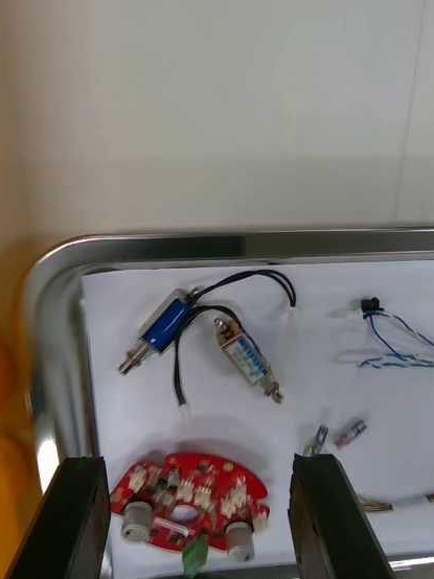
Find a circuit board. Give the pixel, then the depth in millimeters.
(190, 493), 232 millimetres
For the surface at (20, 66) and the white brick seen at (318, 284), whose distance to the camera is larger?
white brick not visible
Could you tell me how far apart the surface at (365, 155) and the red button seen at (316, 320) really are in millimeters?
red button not found
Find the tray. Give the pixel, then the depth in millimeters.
(222, 247), 173 millimetres
